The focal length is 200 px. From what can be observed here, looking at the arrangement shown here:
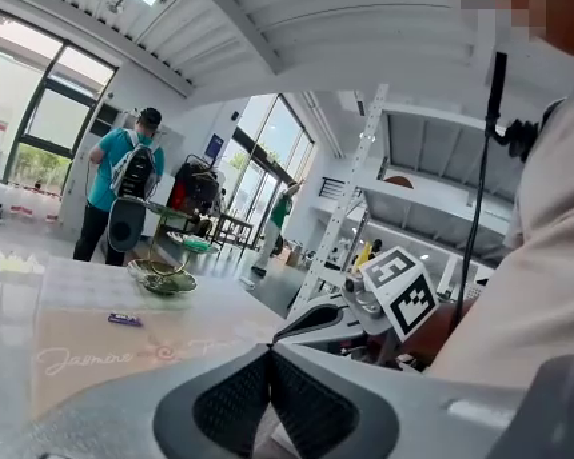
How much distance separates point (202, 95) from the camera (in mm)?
2800

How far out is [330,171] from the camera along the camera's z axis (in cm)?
722.7

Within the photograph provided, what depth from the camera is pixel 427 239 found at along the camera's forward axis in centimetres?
119.6

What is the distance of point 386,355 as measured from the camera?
19.7 cm

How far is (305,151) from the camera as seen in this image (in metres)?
6.814

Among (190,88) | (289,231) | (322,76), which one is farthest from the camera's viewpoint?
(289,231)

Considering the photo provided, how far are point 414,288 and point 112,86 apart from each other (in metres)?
3.747

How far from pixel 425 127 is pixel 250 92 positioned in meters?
2.186

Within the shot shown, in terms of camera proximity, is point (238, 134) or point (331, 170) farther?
point (331, 170)

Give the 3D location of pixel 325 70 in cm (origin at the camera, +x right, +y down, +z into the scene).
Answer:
(39.6, -159.0, 174.6)

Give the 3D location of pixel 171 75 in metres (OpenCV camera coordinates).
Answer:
(-1.767, -2.501, 2.522)

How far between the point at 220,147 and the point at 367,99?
380.8 cm

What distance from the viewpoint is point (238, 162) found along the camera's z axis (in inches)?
186.61

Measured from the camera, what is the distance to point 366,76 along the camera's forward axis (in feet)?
5.049

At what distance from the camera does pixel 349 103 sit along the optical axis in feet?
16.955

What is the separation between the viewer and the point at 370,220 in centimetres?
136.5

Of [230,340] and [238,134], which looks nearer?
[230,340]

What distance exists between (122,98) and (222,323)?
3448mm

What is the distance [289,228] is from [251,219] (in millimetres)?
1378

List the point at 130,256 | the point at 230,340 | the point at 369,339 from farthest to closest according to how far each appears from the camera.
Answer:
the point at 130,256
the point at 230,340
the point at 369,339

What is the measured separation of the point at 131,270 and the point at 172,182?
107.60 inches

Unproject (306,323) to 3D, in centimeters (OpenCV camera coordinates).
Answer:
(2.7, 12.6, 25.3)

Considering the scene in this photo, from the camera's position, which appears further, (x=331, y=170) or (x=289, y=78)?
(x=331, y=170)
